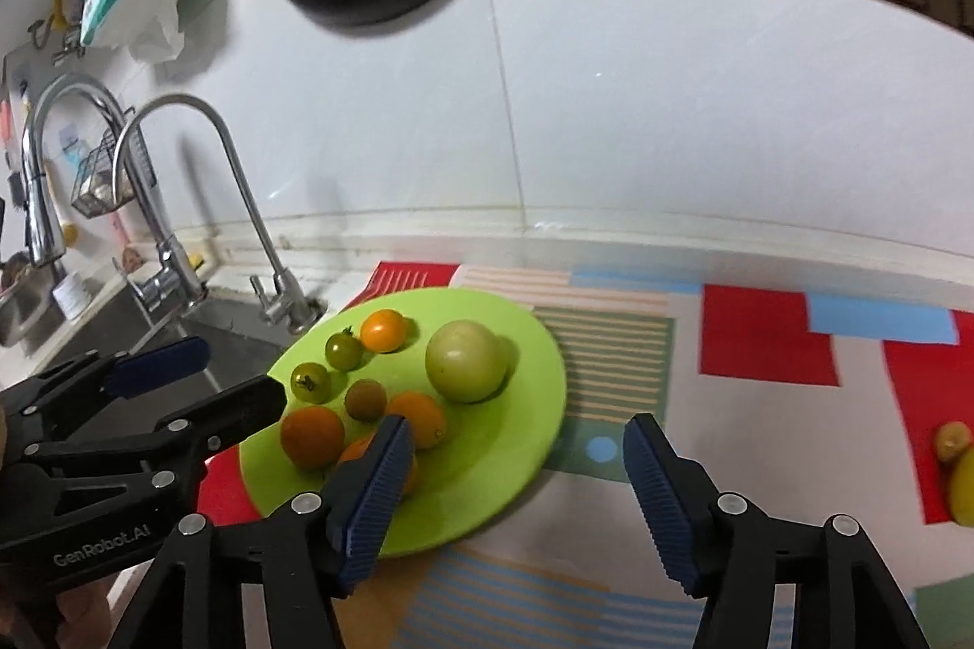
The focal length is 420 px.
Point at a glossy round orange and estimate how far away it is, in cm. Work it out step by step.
Position in the image: (385, 328)
Edge pixels: (383, 309), (383, 353)
Span in pixels = 353 − 309 = 44 px
Physical span ≈ 3.3 cm
Distance = focal length × physical span ÷ span in pixels = 420 × 3.3 ÷ 44 = 31.5 cm
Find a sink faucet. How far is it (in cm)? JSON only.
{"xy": [291, 304], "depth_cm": 37.1}
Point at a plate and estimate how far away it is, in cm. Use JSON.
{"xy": [498, 442], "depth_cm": 22.2}
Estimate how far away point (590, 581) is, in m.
0.162
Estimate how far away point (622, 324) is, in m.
0.296
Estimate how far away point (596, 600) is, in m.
0.153
